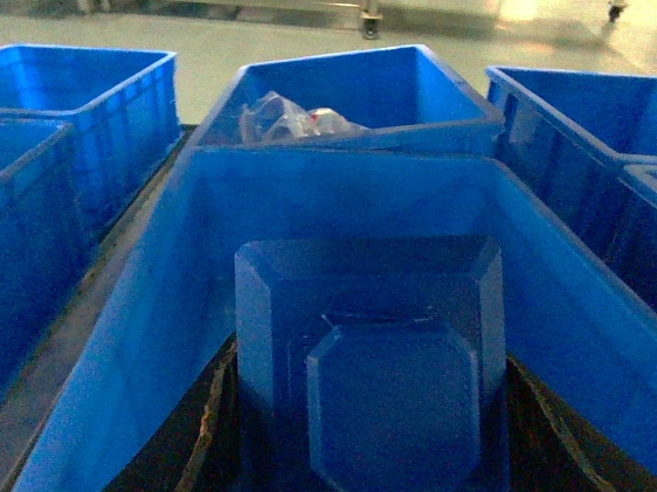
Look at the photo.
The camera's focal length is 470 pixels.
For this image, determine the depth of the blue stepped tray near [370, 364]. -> Maybe 71mm.
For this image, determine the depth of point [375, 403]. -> Maybe 72mm.
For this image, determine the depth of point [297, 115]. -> Maybe 727mm.
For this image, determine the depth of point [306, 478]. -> Maybe 74mm.
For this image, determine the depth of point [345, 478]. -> Maybe 73mm.
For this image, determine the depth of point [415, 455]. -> Maybe 74mm.
